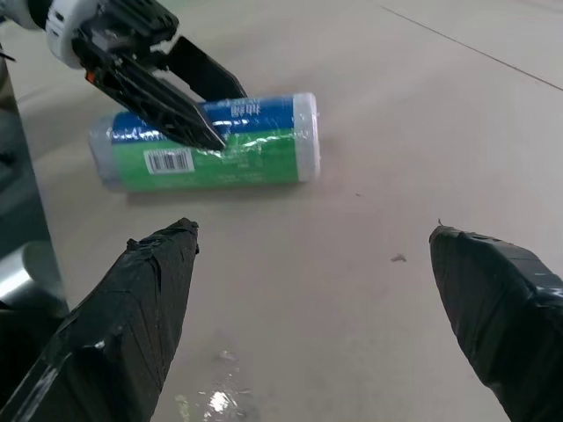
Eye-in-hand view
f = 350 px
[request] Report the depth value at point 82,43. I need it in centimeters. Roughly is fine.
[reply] 19 centimeters
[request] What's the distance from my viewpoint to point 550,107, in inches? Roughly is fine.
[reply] 10 inches
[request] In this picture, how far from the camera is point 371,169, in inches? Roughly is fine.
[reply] 9 inches
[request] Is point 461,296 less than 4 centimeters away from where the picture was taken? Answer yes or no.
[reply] No
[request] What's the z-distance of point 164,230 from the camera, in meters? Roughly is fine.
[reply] 0.09 meters
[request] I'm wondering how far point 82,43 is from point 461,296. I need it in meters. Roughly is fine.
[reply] 0.22 meters
